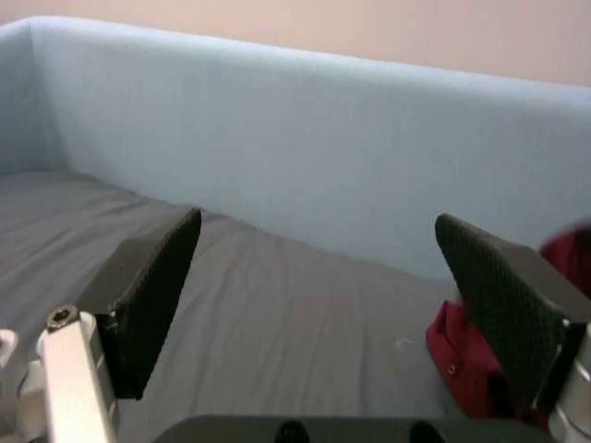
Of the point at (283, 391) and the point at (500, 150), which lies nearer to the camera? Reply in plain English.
The point at (283, 391) sits closer.
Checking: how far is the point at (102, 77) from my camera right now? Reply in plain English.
The point at (102, 77) sits about 892 millimetres away.
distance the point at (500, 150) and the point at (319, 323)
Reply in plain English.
I get 507 millimetres.
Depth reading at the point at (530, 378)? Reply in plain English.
Somewhere near 81 millimetres.
